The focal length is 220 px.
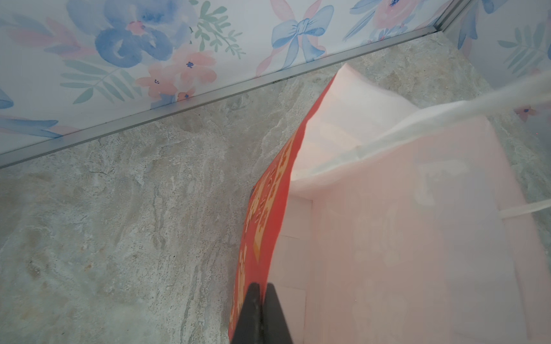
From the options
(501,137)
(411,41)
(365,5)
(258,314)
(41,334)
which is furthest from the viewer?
(411,41)

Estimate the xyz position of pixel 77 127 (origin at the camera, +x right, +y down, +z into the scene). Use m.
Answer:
(-0.366, -0.078, 0.379)

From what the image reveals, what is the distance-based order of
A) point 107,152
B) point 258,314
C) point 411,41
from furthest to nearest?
point 411,41 → point 107,152 → point 258,314

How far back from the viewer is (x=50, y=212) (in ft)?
1.051

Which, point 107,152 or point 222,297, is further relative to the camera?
point 107,152

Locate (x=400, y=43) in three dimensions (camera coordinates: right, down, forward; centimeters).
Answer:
(33.6, -32.6, 59.9)

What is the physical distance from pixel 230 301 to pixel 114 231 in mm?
209

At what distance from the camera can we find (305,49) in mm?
503

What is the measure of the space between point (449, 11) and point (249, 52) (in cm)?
62.1

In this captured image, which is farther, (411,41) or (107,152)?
(411,41)

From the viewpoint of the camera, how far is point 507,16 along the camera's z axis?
0.567m

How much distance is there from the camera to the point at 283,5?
1.262 feet

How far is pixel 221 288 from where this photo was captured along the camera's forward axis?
1.071 ft

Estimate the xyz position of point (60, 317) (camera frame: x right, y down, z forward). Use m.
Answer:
(-0.295, 0.186, 0.280)

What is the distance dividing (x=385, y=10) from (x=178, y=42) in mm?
484

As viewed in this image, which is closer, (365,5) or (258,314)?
(258,314)

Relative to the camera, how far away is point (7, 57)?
0.252 m

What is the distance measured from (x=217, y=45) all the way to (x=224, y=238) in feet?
1.046

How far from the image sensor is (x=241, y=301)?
0.133 meters

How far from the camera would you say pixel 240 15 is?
361mm

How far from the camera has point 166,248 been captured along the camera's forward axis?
33.2cm

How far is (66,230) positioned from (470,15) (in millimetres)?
1036

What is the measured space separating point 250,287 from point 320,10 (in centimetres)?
49.7
